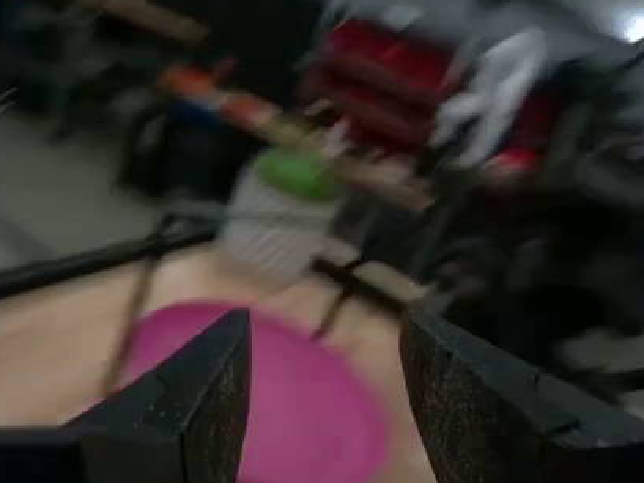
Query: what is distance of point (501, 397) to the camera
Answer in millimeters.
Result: 69
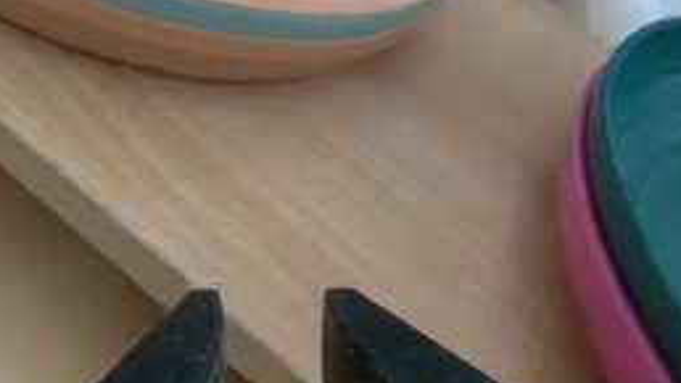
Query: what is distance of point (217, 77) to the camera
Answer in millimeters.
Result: 201
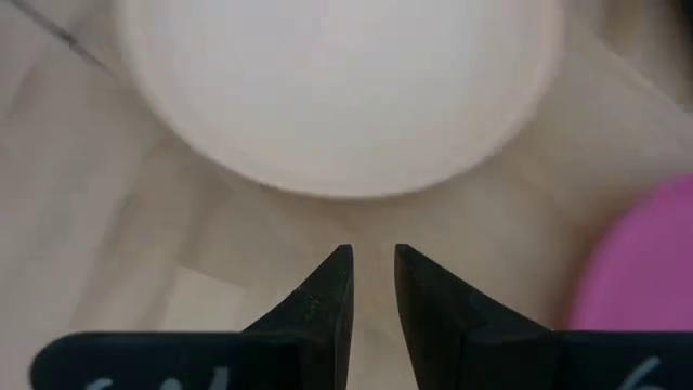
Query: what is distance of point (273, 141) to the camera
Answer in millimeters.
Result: 163
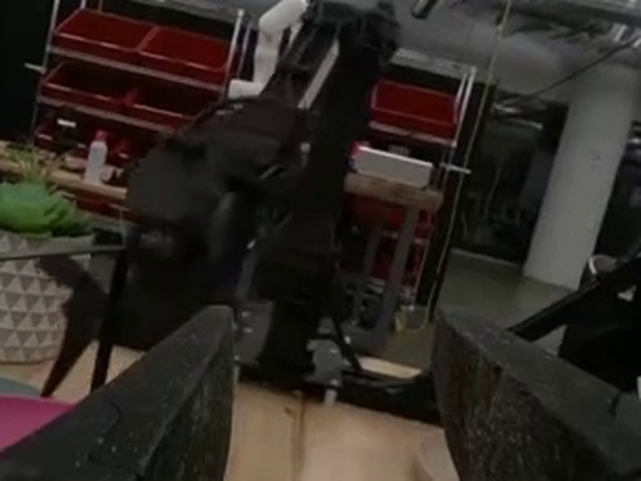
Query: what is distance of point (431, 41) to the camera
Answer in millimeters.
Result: 4693
